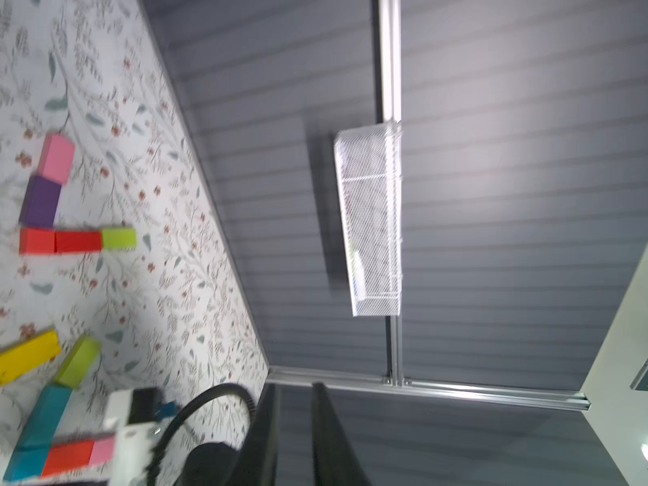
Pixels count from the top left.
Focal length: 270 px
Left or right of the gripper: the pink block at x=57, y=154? Left.
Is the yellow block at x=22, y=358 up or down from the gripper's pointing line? Down.
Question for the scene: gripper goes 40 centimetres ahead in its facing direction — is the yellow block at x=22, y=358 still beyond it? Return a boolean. False
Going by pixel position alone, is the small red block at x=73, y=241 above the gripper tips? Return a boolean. True.
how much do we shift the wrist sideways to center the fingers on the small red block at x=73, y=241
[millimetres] Left 301 millimetres.
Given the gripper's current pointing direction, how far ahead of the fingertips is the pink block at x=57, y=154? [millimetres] 308 millimetres.
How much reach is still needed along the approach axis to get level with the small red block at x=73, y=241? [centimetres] 27.1 centimetres.
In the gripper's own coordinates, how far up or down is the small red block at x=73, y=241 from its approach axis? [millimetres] Down 79 millimetres.
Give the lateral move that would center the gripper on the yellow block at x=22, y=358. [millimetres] Left 312 millimetres.
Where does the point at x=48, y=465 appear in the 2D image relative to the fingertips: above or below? Below.
